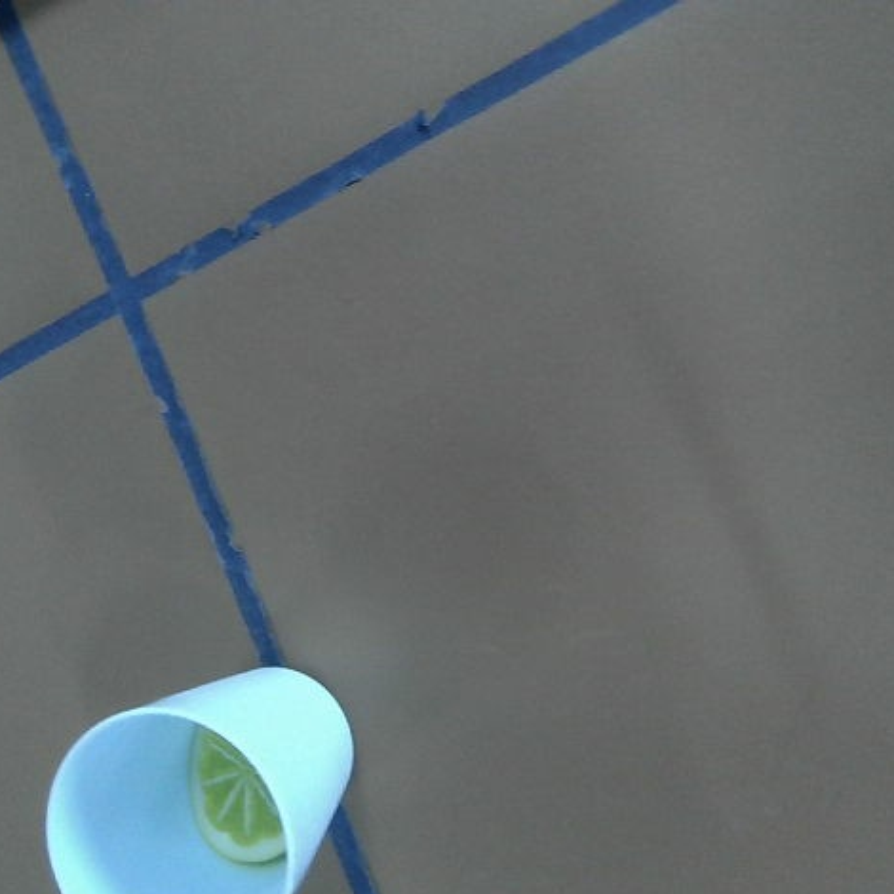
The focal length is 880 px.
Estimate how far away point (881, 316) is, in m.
0.270
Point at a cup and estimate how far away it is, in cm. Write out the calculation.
Position in the image: (130, 851)
Opposite edges: (52, 790), (343, 790)
Size in pixels = 343 - 52 = 291 px
Real size ≈ 8.8 cm
Depth = focal length * real size / size in pixels = 880 * 8.8 / 291 = 26.6 cm
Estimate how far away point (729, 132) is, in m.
0.279
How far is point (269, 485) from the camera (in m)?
0.323
